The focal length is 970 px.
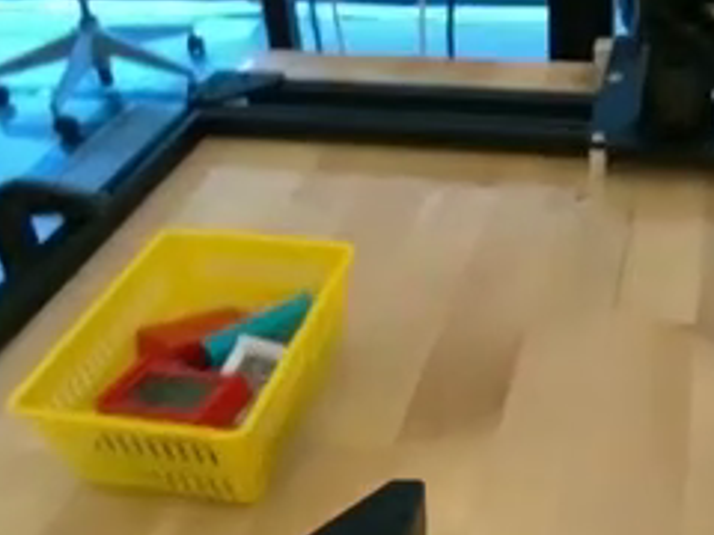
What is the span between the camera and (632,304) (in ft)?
1.775

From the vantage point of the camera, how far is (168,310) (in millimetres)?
548

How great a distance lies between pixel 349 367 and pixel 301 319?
3.8 cm

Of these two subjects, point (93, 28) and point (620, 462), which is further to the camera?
point (93, 28)

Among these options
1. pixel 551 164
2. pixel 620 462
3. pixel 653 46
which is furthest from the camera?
pixel 551 164

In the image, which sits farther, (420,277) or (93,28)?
(93,28)

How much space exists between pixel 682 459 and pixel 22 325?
1.258 ft

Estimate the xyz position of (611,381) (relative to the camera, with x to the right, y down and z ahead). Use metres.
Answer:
(0.132, 0.059, 0.486)

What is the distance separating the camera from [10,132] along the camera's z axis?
3018mm

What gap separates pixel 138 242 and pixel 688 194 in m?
0.368

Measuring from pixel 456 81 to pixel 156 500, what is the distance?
18.48 inches

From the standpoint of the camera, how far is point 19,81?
3338 mm

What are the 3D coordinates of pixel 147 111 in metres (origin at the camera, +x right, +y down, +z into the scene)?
(-0.591, -0.446, 2.973)

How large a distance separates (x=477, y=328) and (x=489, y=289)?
0.126ft

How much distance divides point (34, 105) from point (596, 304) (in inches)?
113.83

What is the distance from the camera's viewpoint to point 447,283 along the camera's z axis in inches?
22.90

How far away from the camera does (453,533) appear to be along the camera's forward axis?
416mm

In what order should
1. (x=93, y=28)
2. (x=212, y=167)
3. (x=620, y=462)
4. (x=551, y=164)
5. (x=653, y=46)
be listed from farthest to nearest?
(x=93, y=28) → (x=212, y=167) → (x=551, y=164) → (x=653, y=46) → (x=620, y=462)

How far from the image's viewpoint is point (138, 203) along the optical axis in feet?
2.311

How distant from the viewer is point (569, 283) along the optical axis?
56.6 cm

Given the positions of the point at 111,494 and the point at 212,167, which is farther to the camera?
the point at 212,167

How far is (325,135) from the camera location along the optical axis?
29.94 inches

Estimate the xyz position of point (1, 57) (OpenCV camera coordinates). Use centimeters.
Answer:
(-116.3, -68.9, 350.0)
